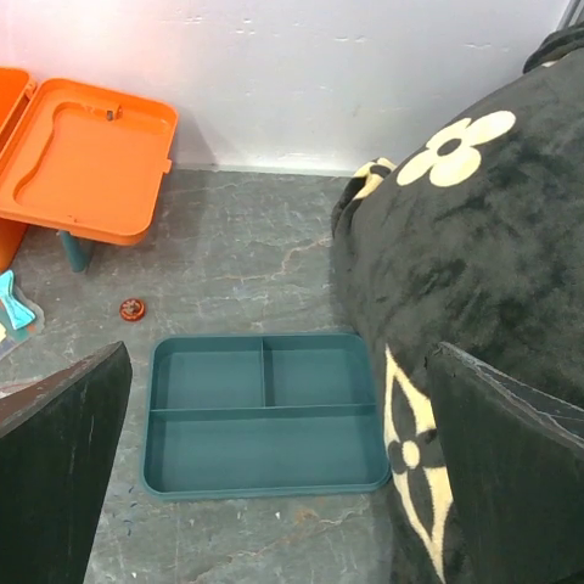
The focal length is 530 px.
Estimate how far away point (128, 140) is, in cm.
61.6
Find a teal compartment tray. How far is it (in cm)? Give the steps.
Pixel: (264, 420)
Edges: (259, 335), (266, 496)
Size in the image = sqrt((266 - 259)^2 + (496 - 335)^2) = 161 px
Physical size: about 15.4 cm
Distance = focal length * physical size / size in the image = 530 * 15.4 / 161 = 50.7 cm
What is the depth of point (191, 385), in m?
0.515
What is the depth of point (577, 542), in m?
0.074
